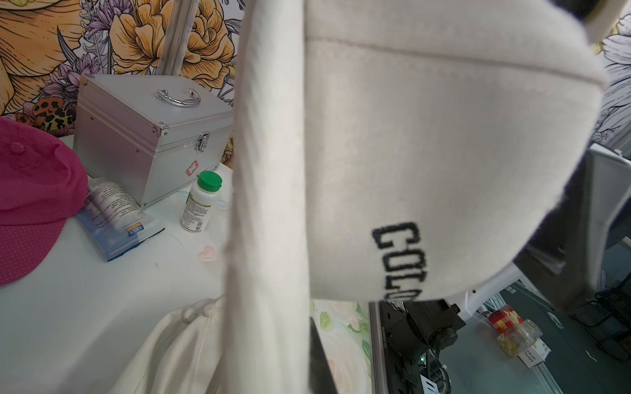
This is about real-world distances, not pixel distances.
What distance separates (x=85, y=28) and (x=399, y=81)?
62.1cm

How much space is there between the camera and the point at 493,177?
74 mm

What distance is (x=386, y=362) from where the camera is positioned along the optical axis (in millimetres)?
491

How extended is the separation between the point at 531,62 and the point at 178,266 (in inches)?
18.13

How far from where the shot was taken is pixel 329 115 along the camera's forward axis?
0.219 feet

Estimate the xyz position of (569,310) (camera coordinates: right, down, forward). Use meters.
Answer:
(0.096, 0.040, 0.109)

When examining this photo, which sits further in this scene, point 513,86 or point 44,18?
point 44,18

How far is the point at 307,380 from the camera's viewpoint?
2.36 inches

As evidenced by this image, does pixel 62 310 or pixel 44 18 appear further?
pixel 44 18

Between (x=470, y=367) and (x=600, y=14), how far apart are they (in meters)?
0.691

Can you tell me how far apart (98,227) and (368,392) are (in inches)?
18.83

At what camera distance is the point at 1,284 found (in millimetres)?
276

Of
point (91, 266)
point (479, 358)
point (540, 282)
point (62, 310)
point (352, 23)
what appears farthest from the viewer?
point (479, 358)

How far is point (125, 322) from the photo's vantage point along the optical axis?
1.038 feet

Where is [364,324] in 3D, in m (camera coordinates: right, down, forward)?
(0.096, 0.237, 0.542)

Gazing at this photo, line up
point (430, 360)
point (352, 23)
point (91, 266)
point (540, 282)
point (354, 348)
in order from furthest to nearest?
point (430, 360) → point (354, 348) → point (91, 266) → point (540, 282) → point (352, 23)

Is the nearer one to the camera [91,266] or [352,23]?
[352,23]

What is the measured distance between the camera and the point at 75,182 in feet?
1.141

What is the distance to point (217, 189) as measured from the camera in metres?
0.448

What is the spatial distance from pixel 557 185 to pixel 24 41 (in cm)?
61.5

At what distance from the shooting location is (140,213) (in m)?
0.408

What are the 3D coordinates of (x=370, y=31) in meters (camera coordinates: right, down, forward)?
(0.013, -0.037, 0.061)

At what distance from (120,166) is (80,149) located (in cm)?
8.7
